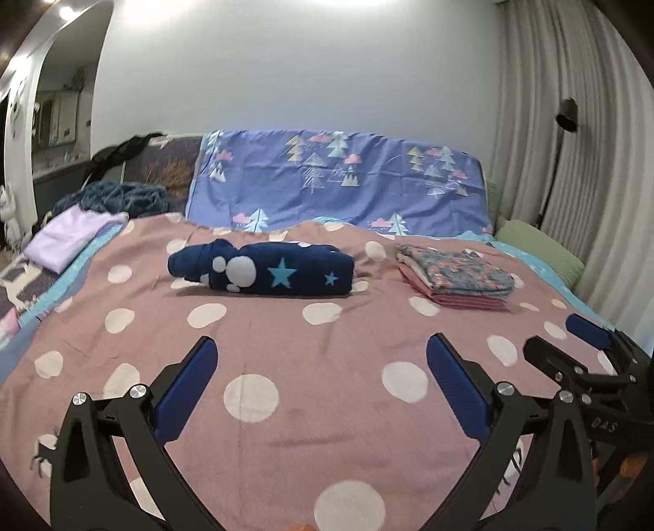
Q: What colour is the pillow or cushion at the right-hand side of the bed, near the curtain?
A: The pillow or cushion is green.
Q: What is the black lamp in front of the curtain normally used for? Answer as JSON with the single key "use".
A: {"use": "lighting a room"}
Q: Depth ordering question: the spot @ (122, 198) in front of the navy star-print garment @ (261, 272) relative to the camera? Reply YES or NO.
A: NO
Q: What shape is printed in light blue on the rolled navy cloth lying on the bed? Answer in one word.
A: Star
